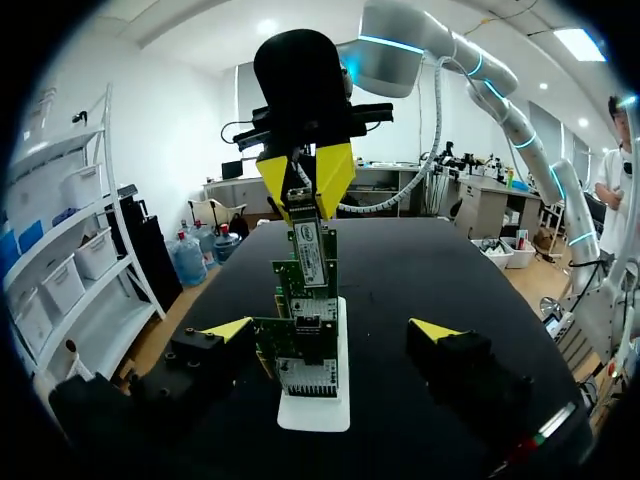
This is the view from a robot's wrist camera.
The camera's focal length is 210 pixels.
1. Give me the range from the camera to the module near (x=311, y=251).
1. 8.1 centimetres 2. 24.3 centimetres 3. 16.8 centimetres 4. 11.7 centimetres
4
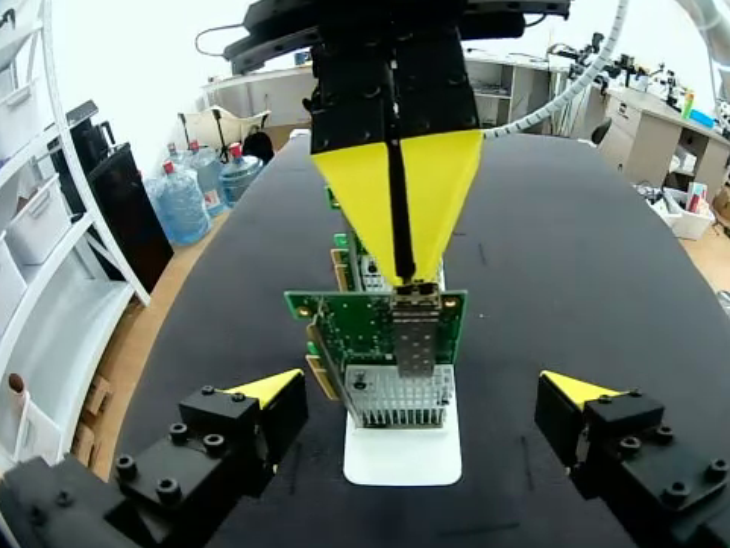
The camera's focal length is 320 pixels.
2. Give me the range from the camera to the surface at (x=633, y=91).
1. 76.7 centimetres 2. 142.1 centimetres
2
